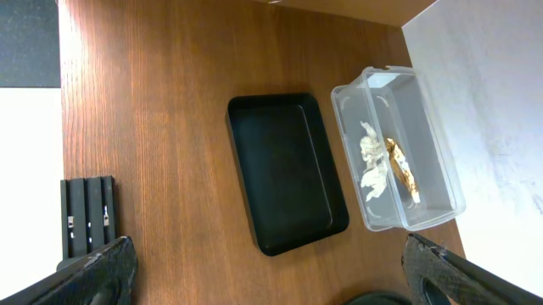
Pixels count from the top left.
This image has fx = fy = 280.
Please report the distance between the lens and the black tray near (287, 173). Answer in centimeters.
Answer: about 51.6 cm
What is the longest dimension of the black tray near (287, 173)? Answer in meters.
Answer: about 0.280 m
